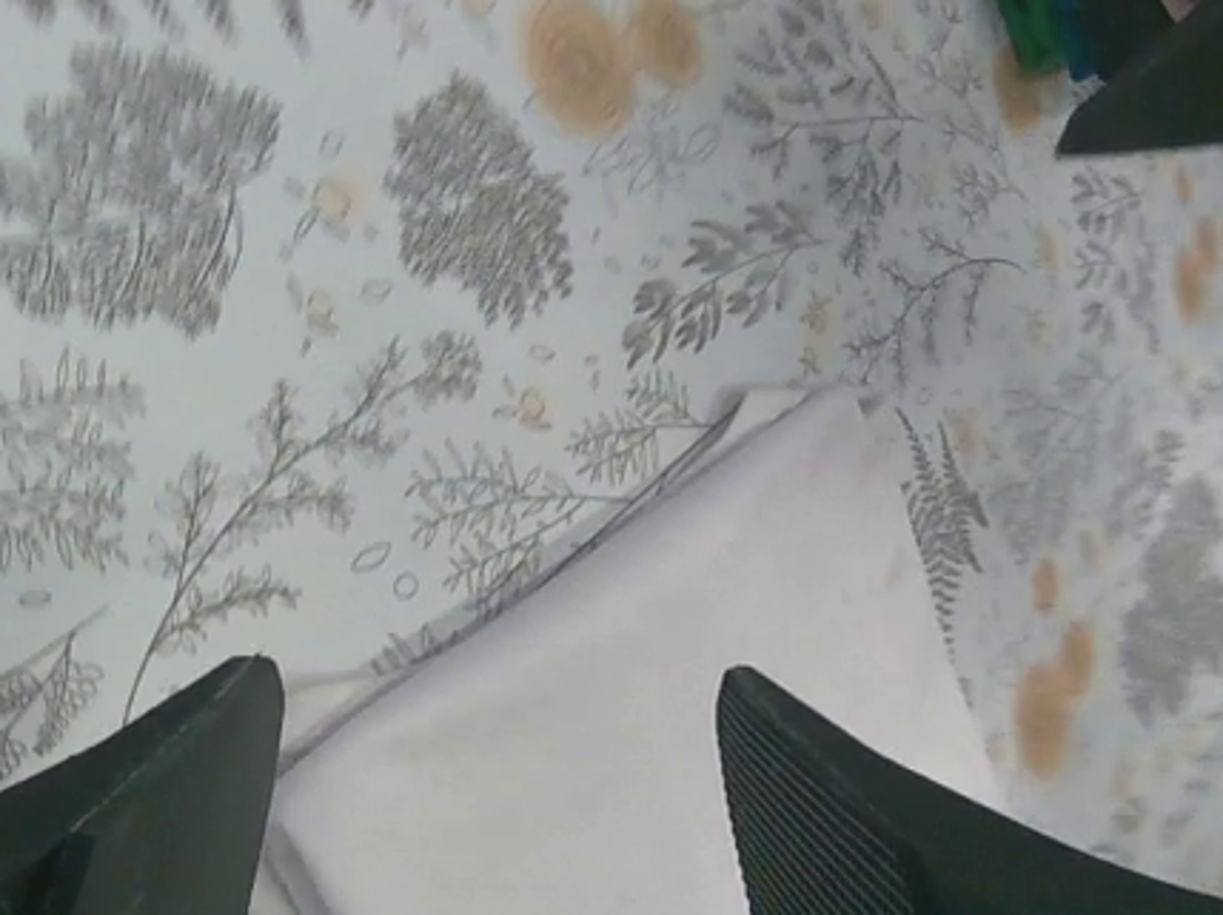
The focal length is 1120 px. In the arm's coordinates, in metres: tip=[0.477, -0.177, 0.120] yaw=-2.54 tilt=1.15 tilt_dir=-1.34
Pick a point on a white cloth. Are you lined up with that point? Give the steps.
White cloth: pixel (500, 899)
Going straight down, the gripper lands at: (182, 693)
Gap right in the image ≈ 0.073 m
Gap up in the image ≈ -0.047 m
Image right, in the arm's axes = (cos(yaw), sin(yaw)) = (cos(-2.54), sin(-2.54)) = (-0.824, -0.566)
Image up, in the arm's axes = (-sin(yaw), cos(yaw)) = (0.566, -0.824)
Move = gap right × image right + gap up × image up = 0.073 × (-0.824, -0.566) + (-0.047) × (0.566, -0.824) = (-0.087, -0.003) m
Goal = tip + move = (0.477, -0.177) + (-0.087, -0.003) = (0.390, -0.180) m
Distance to move = √((-0.087)² + (-0.003)²) = 0.087 m
Lined up (within 0.02 m)? 0.087 ≥ 0.02, so no
